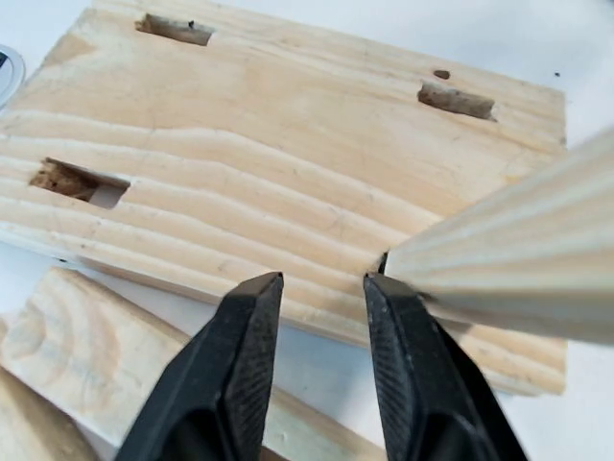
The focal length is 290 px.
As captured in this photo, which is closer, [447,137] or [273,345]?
[273,345]

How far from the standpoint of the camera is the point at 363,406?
11.6 cm

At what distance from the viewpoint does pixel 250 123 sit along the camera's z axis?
135 mm

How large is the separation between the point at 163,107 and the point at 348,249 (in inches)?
4.33

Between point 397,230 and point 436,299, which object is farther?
point 397,230

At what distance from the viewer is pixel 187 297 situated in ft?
0.403

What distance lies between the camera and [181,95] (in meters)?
0.140

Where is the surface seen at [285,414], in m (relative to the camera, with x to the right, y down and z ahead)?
(-0.012, 0.060, 0.108)

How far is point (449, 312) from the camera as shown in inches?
3.23

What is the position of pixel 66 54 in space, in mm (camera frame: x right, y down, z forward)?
(-127, -101, 146)

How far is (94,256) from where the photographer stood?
0.369 ft

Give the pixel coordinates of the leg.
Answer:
[517,250]

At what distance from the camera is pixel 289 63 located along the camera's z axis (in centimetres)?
14.9

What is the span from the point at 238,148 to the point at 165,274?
0.063 metres

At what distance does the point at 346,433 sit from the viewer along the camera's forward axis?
0.110 metres

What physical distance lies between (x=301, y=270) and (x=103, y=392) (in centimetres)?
8.6

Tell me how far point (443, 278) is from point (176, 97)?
0.144 m
